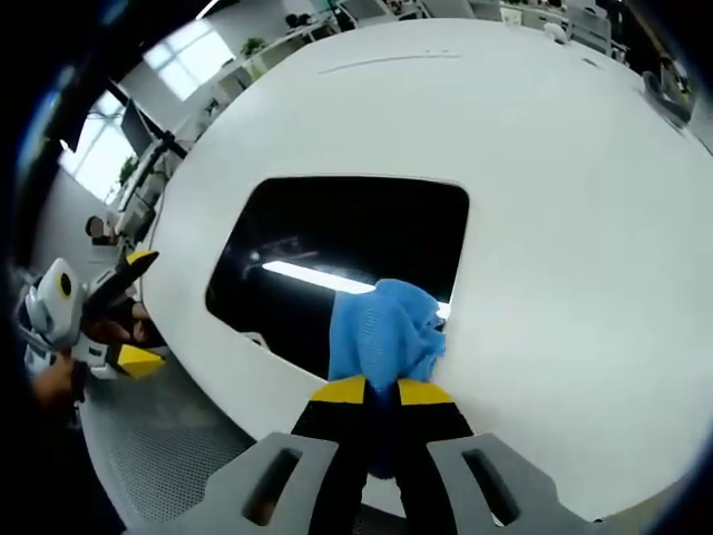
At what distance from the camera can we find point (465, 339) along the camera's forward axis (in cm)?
13.1

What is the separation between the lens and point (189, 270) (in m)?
0.248

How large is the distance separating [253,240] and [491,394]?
0.768ft

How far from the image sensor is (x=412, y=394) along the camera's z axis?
90mm

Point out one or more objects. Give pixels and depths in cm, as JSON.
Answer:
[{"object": "blue cleaning cloth", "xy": [383, 332], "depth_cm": 10.7}]

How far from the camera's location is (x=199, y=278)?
23.3 cm

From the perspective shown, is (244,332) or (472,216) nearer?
(472,216)

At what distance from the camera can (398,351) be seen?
0.346 feet

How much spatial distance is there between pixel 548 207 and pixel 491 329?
10.7 centimetres

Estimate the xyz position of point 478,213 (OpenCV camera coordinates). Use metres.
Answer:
(0.080, -0.042, 0.154)

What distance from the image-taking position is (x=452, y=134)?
0.625ft

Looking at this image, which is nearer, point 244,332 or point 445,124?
point 244,332

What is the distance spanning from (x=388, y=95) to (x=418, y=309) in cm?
28.8

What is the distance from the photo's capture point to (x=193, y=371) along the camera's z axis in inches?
7.47

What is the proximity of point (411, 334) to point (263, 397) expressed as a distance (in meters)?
0.135

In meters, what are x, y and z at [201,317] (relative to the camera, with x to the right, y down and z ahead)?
(-0.184, 0.051, 0.210)

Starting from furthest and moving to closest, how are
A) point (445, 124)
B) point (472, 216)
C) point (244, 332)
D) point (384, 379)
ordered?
point (445, 124) > point (244, 332) > point (472, 216) > point (384, 379)

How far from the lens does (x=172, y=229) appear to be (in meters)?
0.326
